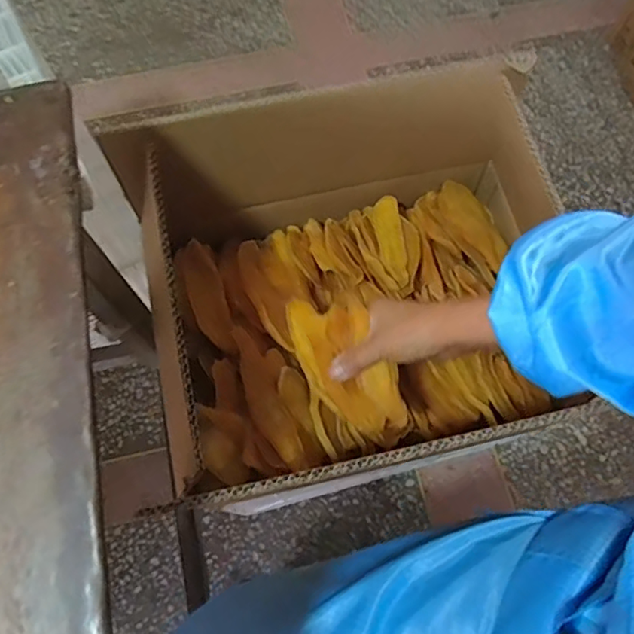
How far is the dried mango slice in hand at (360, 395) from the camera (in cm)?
50.2
